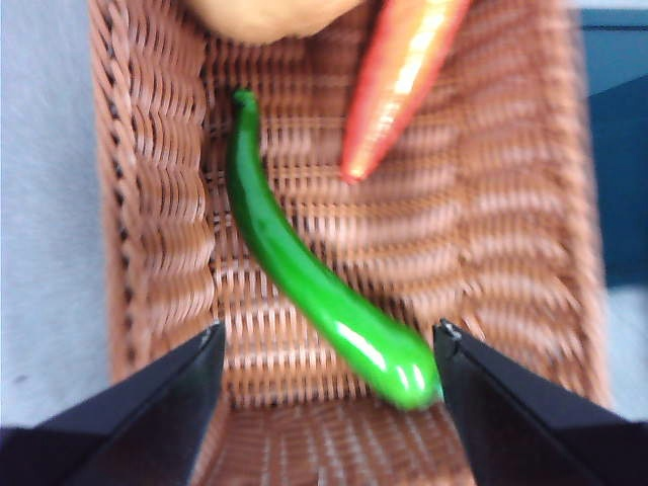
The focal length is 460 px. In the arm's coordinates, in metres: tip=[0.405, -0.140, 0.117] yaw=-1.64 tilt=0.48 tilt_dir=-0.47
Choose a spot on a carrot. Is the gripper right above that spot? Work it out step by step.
Carrot: pixel (400, 85)
Going straight down, the gripper lands at: (300, 318)
Offset right in the image: about 0.045 m
Offset up in the image: about 0.104 m
Image right, in the arm's axes = (cos(yaw), sin(yaw)) = (cos(-1.64), sin(-1.64)) = (-0.069, -0.998)
Image up, in the arm's axes = (-sin(yaw), cos(yaw)) = (0.998, -0.069)
Move = offset right * image right + offset up * image up = 0.045 * (-0.069, -0.998) + 0.104 * (0.998, -0.069) = (0.101, -0.052) m
Goal = tip + move = (0.405, -0.140) + (0.101, -0.052) = (0.506, -0.192) m
Distance to move = sqrt(0.101^2 + (-0.052)^2) = 0.114 m
Lined up (within 0.02 m)? 0.114 >= 0.02, so no
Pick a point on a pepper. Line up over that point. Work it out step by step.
Pepper: pixel (315, 278)
Going straight down, the gripper lands at: (300, 318)
Offset right in the image: about 0.006 m
Offset up in the image: about 0.017 m
Image right, in the arm's axes = (cos(yaw), sin(yaw)) = (cos(-1.64), sin(-1.64)) = (-0.069, -0.998)
Image up, in the arm's axes = (-sin(yaw), cos(yaw)) = (0.998, -0.069)
Move = offset right * image right + offset up * image up = 0.006 * (-0.069, -0.998) + 0.017 * (0.998, -0.069) = (0.017, -0.007) m
Goal = tip + move = (0.405, -0.140) + (0.017, -0.007) = (0.422, -0.147) m
Distance to move = sqrt(0.017^2 + (-0.007)^2) = 0.018 m
Lined up before the move (within 0.02 m)? 0.018 < 0.02, so yes
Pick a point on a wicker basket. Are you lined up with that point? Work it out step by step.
Wicker basket: pixel (153, 254)
Going straight down, the gripper lands at: (300, 318)
Offset right in the image: about -0.056 m
Offset up in the image: about 0.026 m
Image right, in the arm's axes = (cos(yaw), sin(yaw)) = (cos(-1.64), sin(-1.64)) = (-0.069, -0.998)
Image up, in the arm's axes = (-sin(yaw), cos(yaw)) = (0.998, -0.069)
Move = offset right * image right + offset up * image up = -0.056 * (-0.069, -0.998) + 0.026 * (0.998, -0.069) = (0.030, 0.054) m
Goal = tip + move = (0.405, -0.140) + (0.030, 0.054) = (0.435, -0.086) m
Distance to move = sqrt(0.030^2 + 0.054^2) = 0.062 m
Lined up (within 0.02 m)? 0.062 >= 0.02, so no
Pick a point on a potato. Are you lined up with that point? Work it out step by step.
Potato: pixel (268, 15)
Going straight down, the gripper lands at: (300, 318)
Offset right in the image: about -0.015 m
Offset up in the image: about 0.123 m
Image right, in the arm's axes = (cos(yaw), sin(yaw)) = (cos(-1.64), sin(-1.64)) = (-0.069, -0.998)
Image up, in the arm's axes = (-sin(yaw), cos(yaw)) = (0.998, -0.069)
Move = offset right * image right + offset up * image up = -0.015 * (-0.069, -0.998) + 0.123 * (0.998, -0.069) = (0.124, 0.006) m
Goal = tip + move = (0.405, -0.140) + (0.124, 0.006) = (0.529, -0.134) m
Distance to move = sqrt(0.124^2 + 0.006^2) = 0.124 m
Lined up (within 0.02 m)? 0.124 >= 0.02, so no
